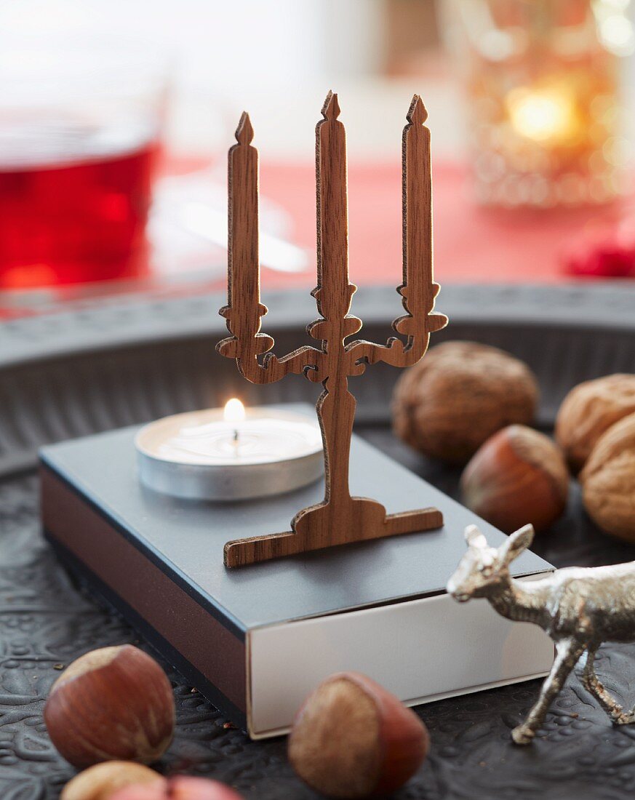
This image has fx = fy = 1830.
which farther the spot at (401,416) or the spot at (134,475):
spot at (401,416)
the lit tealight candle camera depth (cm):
37.3
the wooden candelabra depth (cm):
33.9
